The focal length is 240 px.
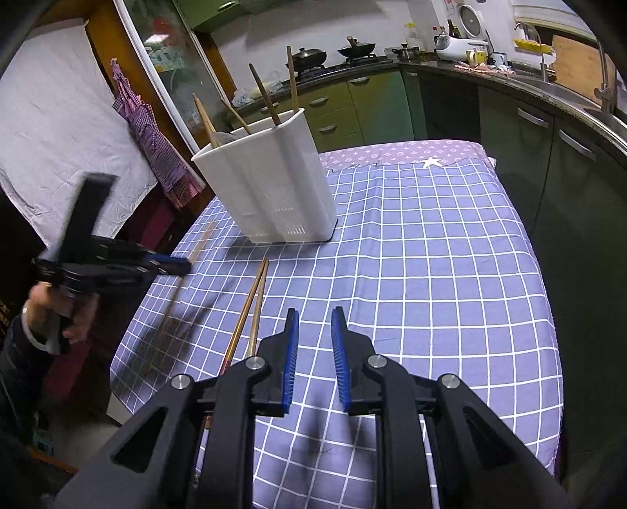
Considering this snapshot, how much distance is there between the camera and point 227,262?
1.157ft

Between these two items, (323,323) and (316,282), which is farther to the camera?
(316,282)

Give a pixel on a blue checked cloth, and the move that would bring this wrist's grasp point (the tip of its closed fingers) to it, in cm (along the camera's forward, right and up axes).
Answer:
(431, 274), offset (9.4, 12.1, 2.1)

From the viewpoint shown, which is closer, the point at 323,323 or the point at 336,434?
the point at 336,434

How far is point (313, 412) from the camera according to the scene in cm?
17.4

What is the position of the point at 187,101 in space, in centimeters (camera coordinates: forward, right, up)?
(106.2, -73.1, 92.8)

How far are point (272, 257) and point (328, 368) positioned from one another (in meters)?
0.174

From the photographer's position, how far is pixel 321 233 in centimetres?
29.8

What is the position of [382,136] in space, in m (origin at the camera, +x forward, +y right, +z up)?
(1.604, 0.533, 0.924)

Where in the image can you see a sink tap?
[604, 71]

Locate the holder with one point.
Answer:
(270, 184)

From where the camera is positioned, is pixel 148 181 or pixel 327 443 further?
pixel 148 181

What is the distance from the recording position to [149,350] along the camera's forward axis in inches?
11.16

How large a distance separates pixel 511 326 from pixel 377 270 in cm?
15.4

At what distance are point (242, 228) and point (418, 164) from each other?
30.5 cm

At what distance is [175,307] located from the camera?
1.073 feet

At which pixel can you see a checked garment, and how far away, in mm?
(153, 141), 955 mm

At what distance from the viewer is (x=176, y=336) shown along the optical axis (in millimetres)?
284

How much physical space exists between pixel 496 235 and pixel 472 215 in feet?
0.147

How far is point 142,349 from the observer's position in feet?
0.949

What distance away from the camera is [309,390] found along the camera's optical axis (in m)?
0.189
